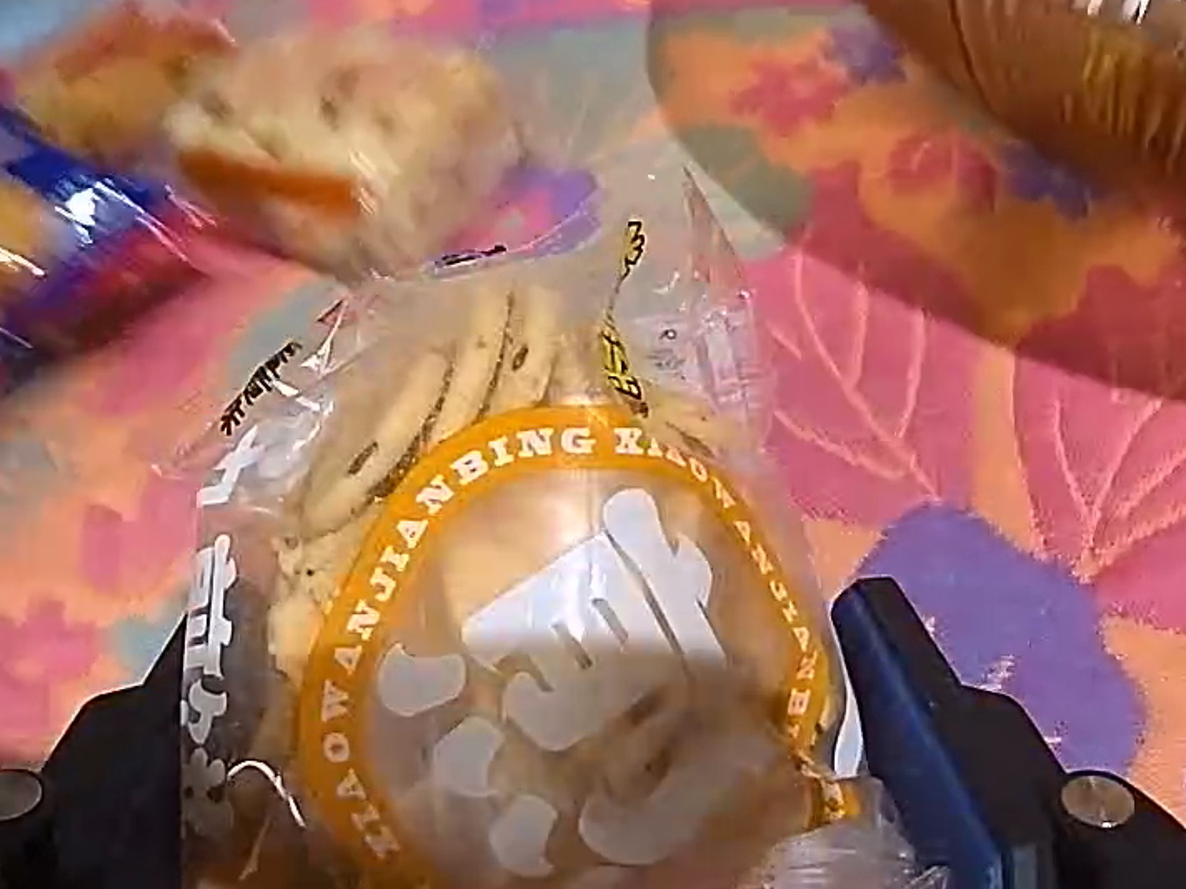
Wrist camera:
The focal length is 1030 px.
Operator: Judging by the image, how wide do you think the pale cake pack at [350, 134] is?
[A] 57 mm
[B] 11 mm
[C] 19 mm
[D] 33 mm
Robot: A
Operator: Need the farther of the brown ribbed bowl at [1100, 67] and the pale cake pack at [350, 134] from the camera.
[A] the pale cake pack
[B] the brown ribbed bowl
Robot: A
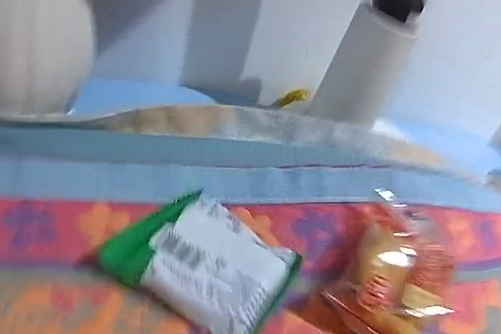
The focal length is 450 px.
Operator: Judging by the image, how wide do you think the green-and-white packet at [205, 268] is?
[A] 75 mm
[B] 106 mm
Robot: A
Operator: Need the farther of the green-and-white packet at [205, 268] and the white lamp post at [387, 31] from the camera.
[A] the green-and-white packet
[B] the white lamp post
Robot: B
